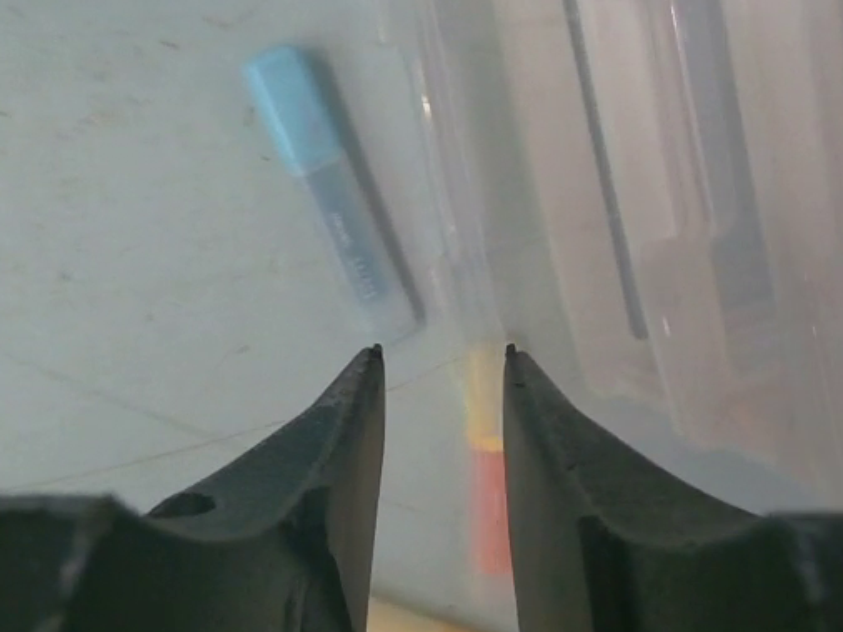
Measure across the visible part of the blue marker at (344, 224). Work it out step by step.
Physical size ≈ 11.8 cm
Edges: (267, 52), (395, 338)
Size in pixels = √((395 - 267)² + (338 - 52)²) = 313 px
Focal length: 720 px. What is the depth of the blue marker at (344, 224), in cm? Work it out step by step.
Distance = focal length × physical size / size in pixels = 720 × 11.8 / 313 = 27.1 cm
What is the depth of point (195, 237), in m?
0.27
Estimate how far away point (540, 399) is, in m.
0.11
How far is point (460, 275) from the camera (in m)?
0.30
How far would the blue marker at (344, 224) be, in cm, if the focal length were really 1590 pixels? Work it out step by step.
Distance = focal length × physical size / size in pixels = 1590 × 11.8 / 313 = 59.9 cm
